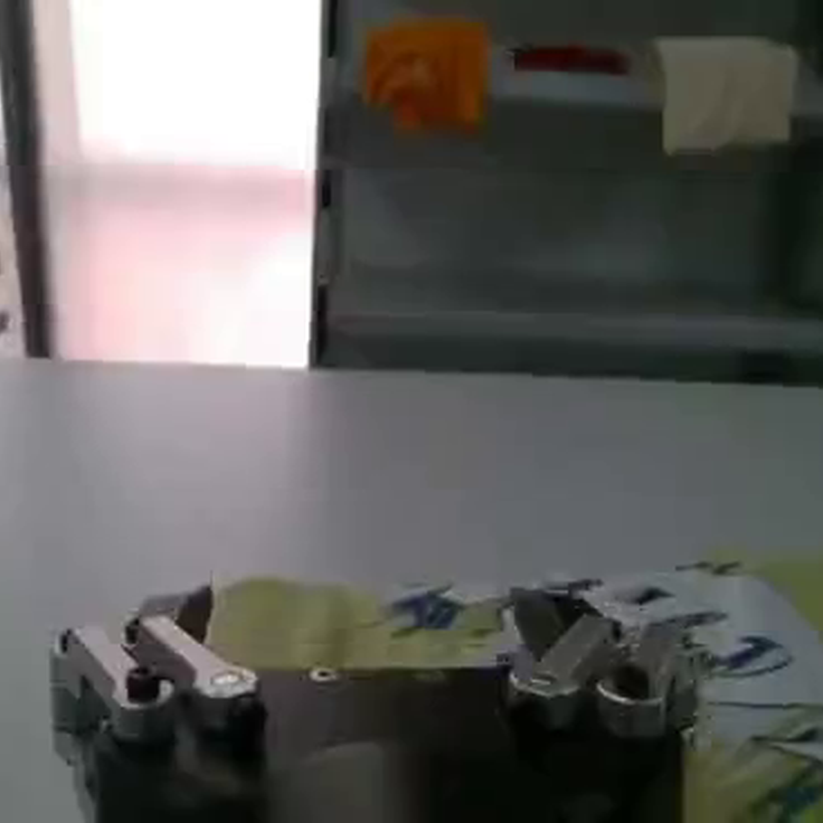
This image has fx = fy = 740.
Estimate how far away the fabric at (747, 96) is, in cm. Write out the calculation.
Physical span ≈ 19.1 cm
Endpoints: (665, 96), (792, 96)
Span in the image = 792 - 665 = 127 px
Distance from the camera = focal length * physical span / span in the image = 740 * 19.1 / 127 = 111.3 cm
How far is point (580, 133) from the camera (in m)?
1.426
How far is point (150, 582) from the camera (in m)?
0.338
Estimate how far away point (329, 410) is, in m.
0.564
